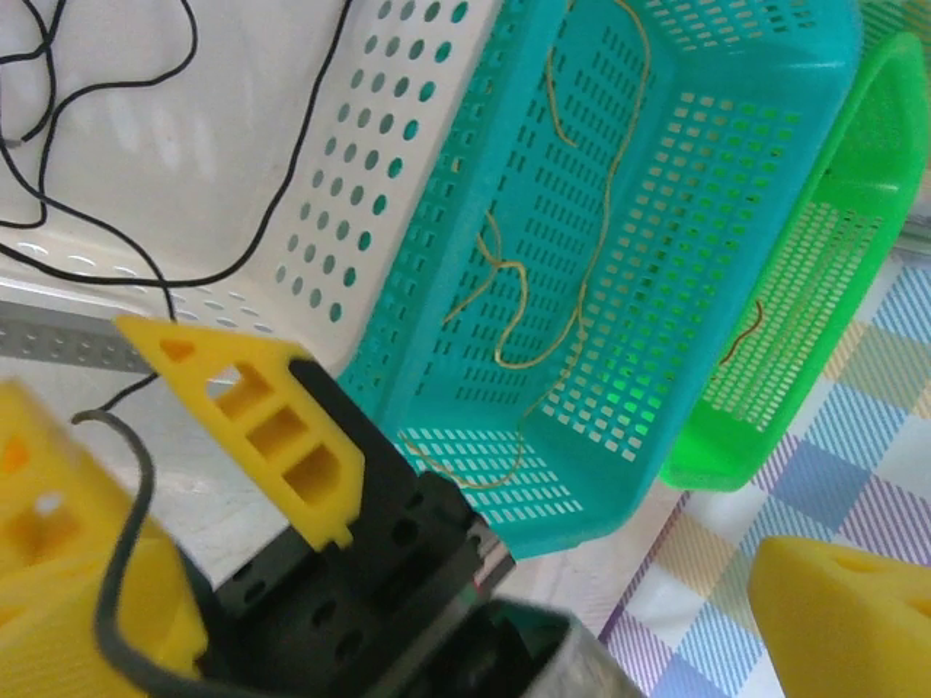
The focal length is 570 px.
Q1. How does the arm need to move the fingertips, in the gripper frame, to reach the white basket seen at (176, 160), in mm?
A1. Your fingertips get to the white basket seen at (176, 160) if you move the hand 112 millimeters left, 41 millimeters up and 168 millimeters forward.

Q2. Does the teal basket seen at (751, 76) appear on the left or right relative to the tool tip?
A2. The lateral correction needed for the teal basket seen at (751, 76) is to the right.

Q3. How far must the end effector move forward until its tips are level with the teal basket seen at (751, 76), in mm?
A3. The axial distance from the jaws to the teal basket seen at (751, 76) is 334 millimeters.

